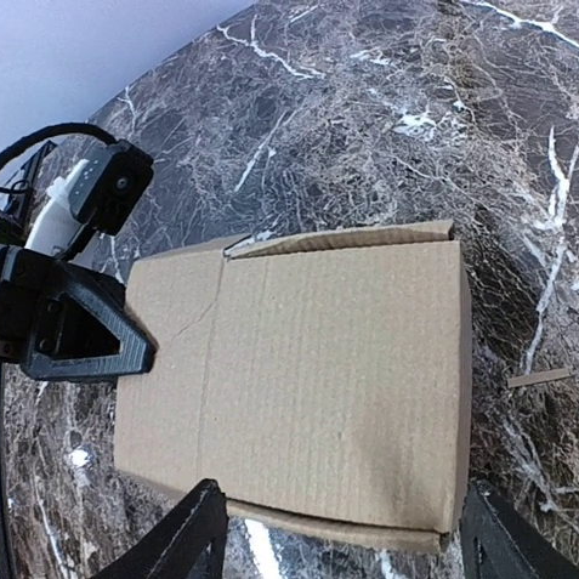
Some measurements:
Moving straight along its axis, the tool tip reaches the level of the plain brown paper box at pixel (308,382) after 2 inches.
For alignment with the plain brown paper box, the direction of travel is left.
